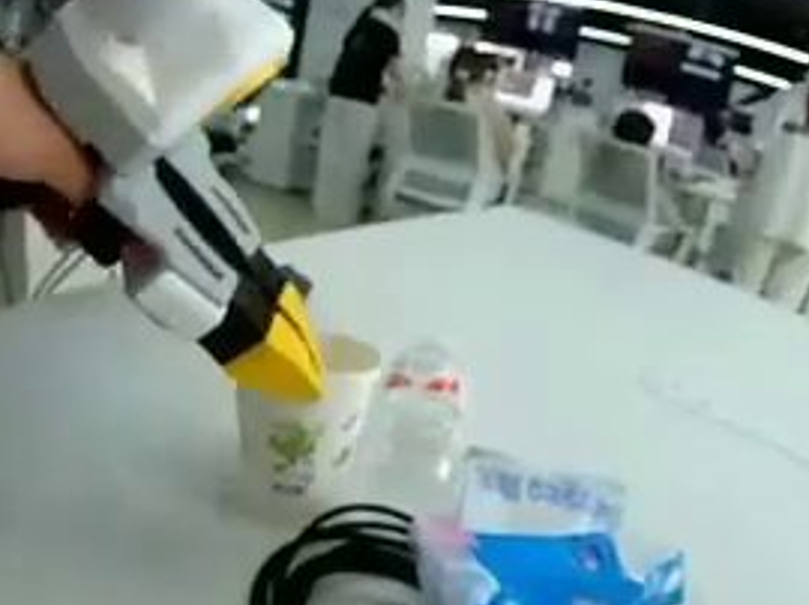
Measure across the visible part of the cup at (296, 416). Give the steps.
Actual size ≈ 6.0 cm
Endpoints: (239, 400), (360, 435)
Size in pixels = √((360 - 239)² + (435 - 400)²) = 126 px
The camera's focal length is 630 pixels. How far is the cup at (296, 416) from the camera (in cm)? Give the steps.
Distance from the camera = focal length · actual size / size in pixels = 630 · 6.0 / 126 = 30.0 cm
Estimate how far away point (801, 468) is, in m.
0.456
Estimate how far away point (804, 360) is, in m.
0.716
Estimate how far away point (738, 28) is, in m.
4.524
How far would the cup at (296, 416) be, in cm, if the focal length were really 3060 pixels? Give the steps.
Distance from the camera = focal length · actual size / size in pixels = 3060 · 6.0 / 126 = 145.7 cm
